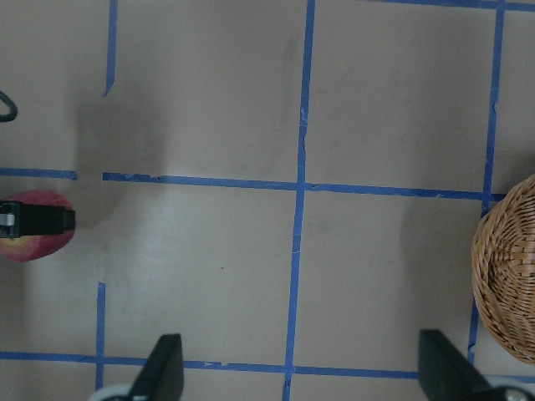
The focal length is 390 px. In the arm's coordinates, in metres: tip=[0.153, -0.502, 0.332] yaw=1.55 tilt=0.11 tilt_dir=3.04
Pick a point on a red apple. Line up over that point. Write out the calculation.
Red apple: at (27, 248)
Where the gripper would land: (277, 246)
Error right in the image ≈ -0.257 m
Error up in the image ≈ 0.017 m
Image right, in the arm's axes = (cos(yaw), sin(yaw)) = (cos(1.55), sin(1.55)) = (0.021, 1.000)
Image up, in the arm's axes = (-sin(yaw), cos(yaw)) = (-1.000, 0.021)
Move = error right × image right + error up × image up = -0.257 × (0.021, 1.000) + 0.017 × (-1.000, 0.021) = (-0.022, -0.257) m
Target = tip + move = (0.153, -0.502) + (-0.022, -0.257) = (0.131, -0.759) m
Length of the move = √((-0.022)² + (-0.257)²) = 0.258 m
Lined up to begin with (within 0.02 m)? 0.258 ≥ 0.02, so no
